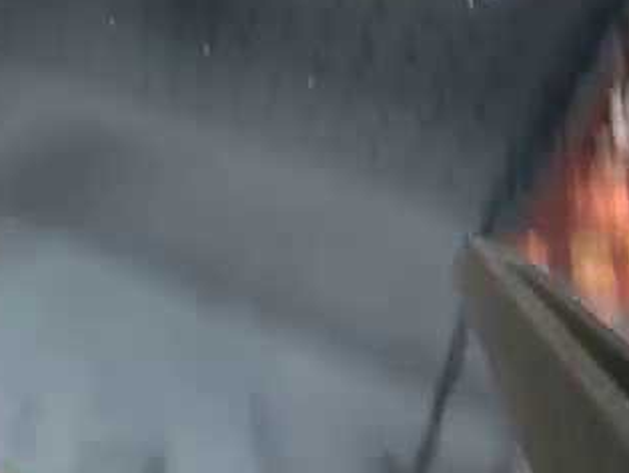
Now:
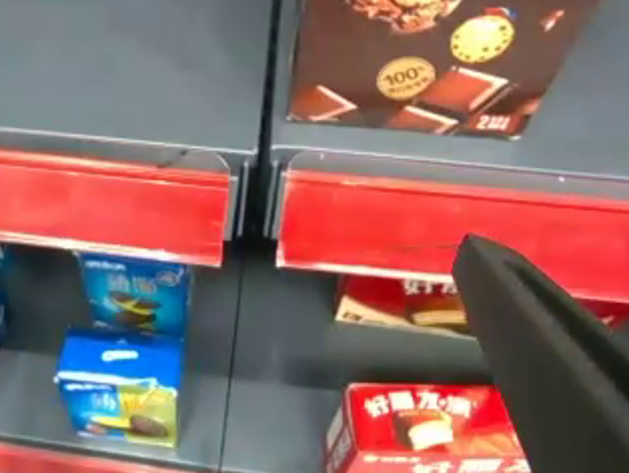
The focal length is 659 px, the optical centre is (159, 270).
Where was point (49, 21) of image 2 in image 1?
[201, 415]
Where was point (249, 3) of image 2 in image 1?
[394, 454]
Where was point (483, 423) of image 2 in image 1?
out of view
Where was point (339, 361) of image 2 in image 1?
out of view
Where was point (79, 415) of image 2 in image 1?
out of view
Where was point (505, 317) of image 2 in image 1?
on the gripper
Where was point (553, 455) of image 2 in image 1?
on the gripper
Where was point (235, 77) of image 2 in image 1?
out of view
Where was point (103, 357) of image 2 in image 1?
out of view
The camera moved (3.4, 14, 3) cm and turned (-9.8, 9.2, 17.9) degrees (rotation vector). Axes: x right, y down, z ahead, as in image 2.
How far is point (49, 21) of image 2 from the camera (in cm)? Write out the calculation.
Match in image 1: (201, 415)
Lens distortion: small
With the camera's turn undone = (201, 415) rotated by (9.8, -9.2, -17.9) degrees = (121, 298)
Shift in y = 298 − 21 = 277 px
Pixels from centre = 298 − 270 = 28 px
Depth = (focal length × move down − pixels from centre × move ahead) / shift = (659 × 14 − 28 × 3) / 277 = (9226 − 84) / 277 = 9142 / 277 = 33.0 cm
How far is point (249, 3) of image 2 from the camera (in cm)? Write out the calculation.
Match in image 1: (394, 454)
Lens distortion: small
With the camera's turn undone = (394, 454) rotated by (9.8, -9.2, -17.9) degrees = (302, 274)
Shift in y = 274 − 3 = 271 px
Pixels from centre = 274 − 270 = 4 px
Depth = (focal length × move down − pixels from centre × move ahead) / shift = (659 × 14 − 4 × 3) / 271 = (9226 − 12) / 271 = 9214 / 271 = 34.0 cm
